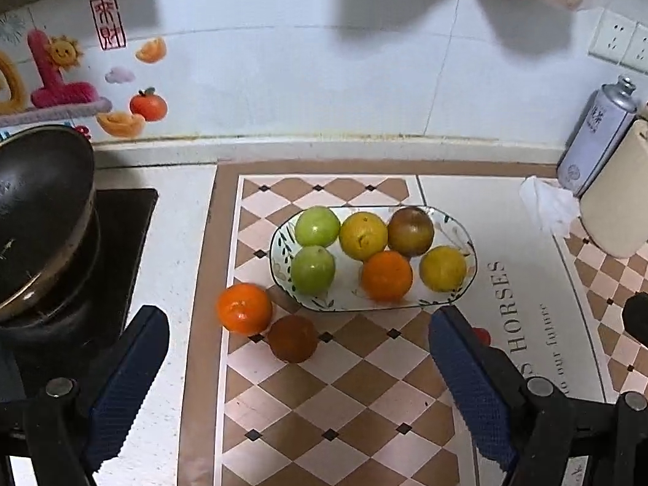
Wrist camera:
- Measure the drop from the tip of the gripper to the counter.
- around 12.0 inches
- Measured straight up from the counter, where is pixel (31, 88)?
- around 6.9 inches
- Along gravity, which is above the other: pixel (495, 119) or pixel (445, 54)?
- pixel (445, 54)
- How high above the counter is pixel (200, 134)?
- around 1.9 inches
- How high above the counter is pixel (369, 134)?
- around 1.7 inches
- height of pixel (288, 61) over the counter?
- around 6.9 inches
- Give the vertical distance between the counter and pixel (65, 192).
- around 3.6 inches
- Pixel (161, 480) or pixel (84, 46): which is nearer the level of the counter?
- pixel (161, 480)
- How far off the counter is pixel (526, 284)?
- around 0.0 inches
